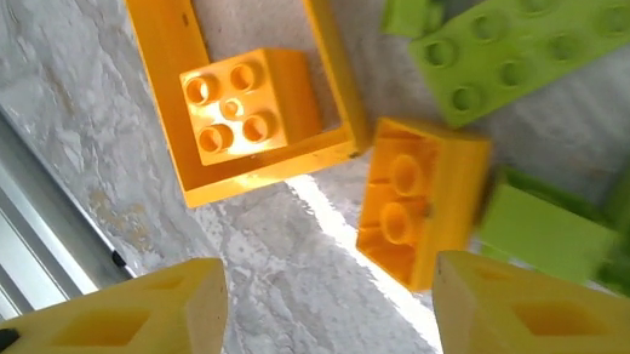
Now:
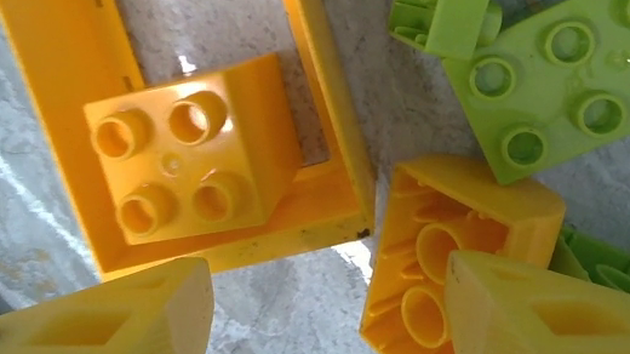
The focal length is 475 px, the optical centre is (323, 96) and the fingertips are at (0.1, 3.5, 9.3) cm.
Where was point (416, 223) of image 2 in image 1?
[394, 160]
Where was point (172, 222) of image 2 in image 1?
[230, 145]
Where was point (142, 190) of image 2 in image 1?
[212, 125]
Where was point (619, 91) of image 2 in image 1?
[525, 58]
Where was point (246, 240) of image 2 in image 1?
[277, 162]
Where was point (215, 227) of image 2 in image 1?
[256, 148]
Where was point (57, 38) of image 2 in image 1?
[161, 42]
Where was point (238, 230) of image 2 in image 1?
[271, 152]
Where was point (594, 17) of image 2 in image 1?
[504, 10]
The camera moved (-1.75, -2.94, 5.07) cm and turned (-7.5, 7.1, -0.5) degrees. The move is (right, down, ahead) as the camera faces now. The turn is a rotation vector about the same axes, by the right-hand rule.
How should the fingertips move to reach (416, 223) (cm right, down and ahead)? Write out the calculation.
Match in image 1: (394, 160)
Lens distortion: small
Corrected for the turn = (394, 160) rotated by (7.5, -7.1, 0.5) degrees = (334, 97)
Parallax in y = 97 − 223 = -126 px
Pixels from centre = 97 − 96 = 1 px
Depth = (focal length × move down − pixels from centre × move ahead) / parallax = (475 × (-2.94) − 1 × 5.07) / (-126) = (-1396.5 − 5.07) / (-126) = -1401.57 / (-126) = 11.1 cm
Right of the camera = (x − centre x) × depth / focal length = (416 − 323) × 11.1 / 475 = 2.2 cm
Down from the camera = (y − centre y) × depth / focal length = (223 − 96) × 11.1 / 475 = 3.0 cm
Offset = (right, down, depth) − fingertips = (2.2, 3.0, 11.1) − (0.1, 3.5, 9.3) = (2.1, -0.5, 1.8) cm
Would the fingertips close on that exact spot? no
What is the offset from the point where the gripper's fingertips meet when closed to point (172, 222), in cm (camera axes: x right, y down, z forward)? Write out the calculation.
Match in image 1: (230, 145)
Lens distortion: small
Corrected for the turn = (230, 145) rotated by (7.5, -7.1, 0.5) degrees = (167, 82)
Parallax in y = 82 − 222 = -140 px
Pixels from centre = 82 − 96 = -14 px
Depth = (focal length × move down − pixels from centre × move ahead) / parallax = (475 × (-2.94) − (-14) × 5.07) / (-140) = (-1396.5 − (-70.98)) / (-140) = -1325.52 / (-140) = 9.5 cm
Right of the camera = (x − centre x) × depth / focal length = (172 − 323) × 9.5 / 475 = -3.0 cm
Down from the camera = (y − centre y) × depth / focal length = (222 − 96) × 9.5 / 475 = 2.5 cm
Offset = (right, down, depth) − fingertips = (-3.0, 2.5, 9.5) − (0.1, 3.5, 9.3) = (-3.1, -1.0, 0.2) cm
Would the fingertips close on that exact spot? maybe
